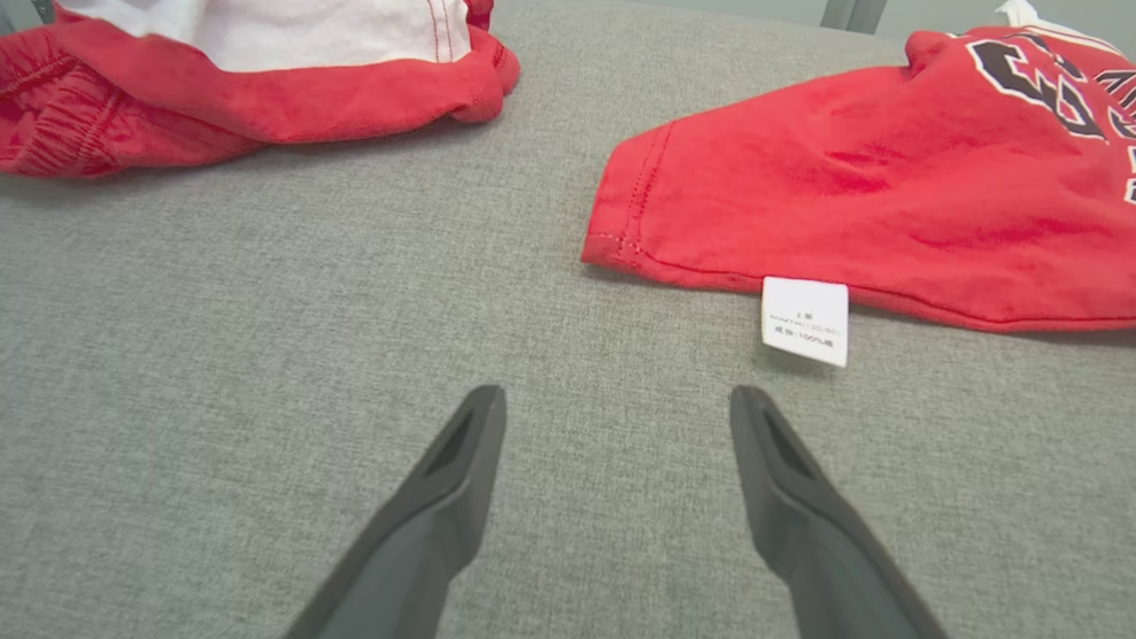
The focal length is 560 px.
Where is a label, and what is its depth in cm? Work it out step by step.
Pixel: (805, 320)
Edge pixels: (760, 318), (848, 326)
Apparent span = √((848 - 760)² + (326 - 318)²) = 88 px
Physical span ≈ 2.7 cm
Distance = focal length · physical span / apparent span = 560 · 2.7 / 88 = 17.2 cm
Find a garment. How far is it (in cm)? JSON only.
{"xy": [958, 207], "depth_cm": 20.2}
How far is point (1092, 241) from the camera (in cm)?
19.8
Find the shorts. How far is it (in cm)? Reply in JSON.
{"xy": [210, 69], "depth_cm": 19.2}
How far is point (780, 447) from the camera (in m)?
0.090
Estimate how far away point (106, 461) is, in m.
0.147
